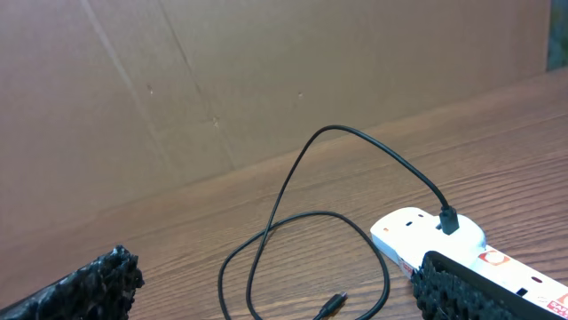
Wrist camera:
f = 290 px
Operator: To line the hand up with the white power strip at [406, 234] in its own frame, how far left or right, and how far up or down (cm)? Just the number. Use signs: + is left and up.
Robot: [-12.4, -11.6]
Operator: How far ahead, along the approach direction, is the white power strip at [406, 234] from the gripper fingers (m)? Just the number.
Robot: 0.158
